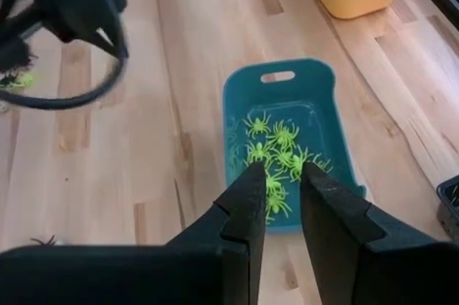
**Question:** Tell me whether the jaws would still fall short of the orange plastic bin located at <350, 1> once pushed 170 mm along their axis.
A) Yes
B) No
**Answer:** A

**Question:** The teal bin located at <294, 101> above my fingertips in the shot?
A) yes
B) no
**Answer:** A

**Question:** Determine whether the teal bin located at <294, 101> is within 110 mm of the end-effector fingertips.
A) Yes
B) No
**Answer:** B

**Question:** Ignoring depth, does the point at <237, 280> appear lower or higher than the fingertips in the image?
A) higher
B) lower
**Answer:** B

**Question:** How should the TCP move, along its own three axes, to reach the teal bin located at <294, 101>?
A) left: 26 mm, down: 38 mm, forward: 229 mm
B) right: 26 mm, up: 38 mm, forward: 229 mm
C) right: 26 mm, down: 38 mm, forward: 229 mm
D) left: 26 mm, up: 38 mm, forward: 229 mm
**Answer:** C

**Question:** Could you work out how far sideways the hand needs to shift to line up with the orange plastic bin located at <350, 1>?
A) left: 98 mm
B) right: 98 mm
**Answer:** B

